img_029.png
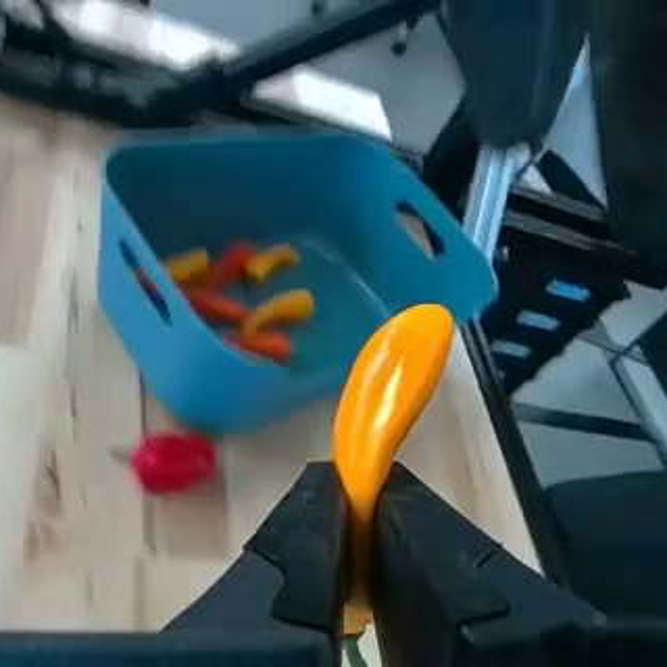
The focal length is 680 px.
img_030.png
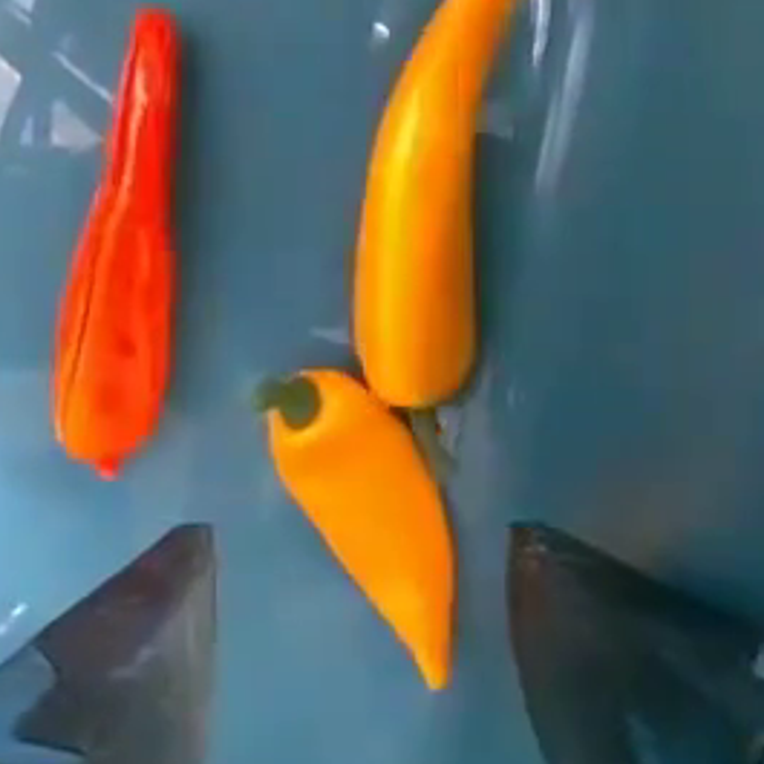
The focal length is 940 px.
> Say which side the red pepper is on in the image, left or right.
left
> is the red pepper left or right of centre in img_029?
left
